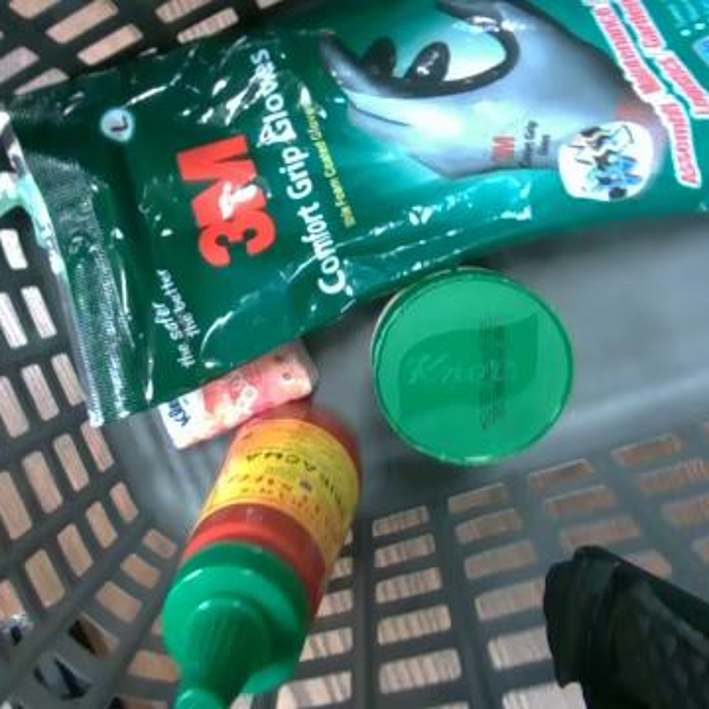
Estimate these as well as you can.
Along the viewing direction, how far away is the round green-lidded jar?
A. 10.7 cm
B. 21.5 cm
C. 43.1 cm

B. 21.5 cm

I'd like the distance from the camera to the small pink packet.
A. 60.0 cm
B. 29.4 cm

B. 29.4 cm

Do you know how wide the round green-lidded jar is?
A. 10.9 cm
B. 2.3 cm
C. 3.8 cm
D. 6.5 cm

D. 6.5 cm

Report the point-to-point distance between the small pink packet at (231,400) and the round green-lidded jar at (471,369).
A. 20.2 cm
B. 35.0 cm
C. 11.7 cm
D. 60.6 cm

C. 11.7 cm

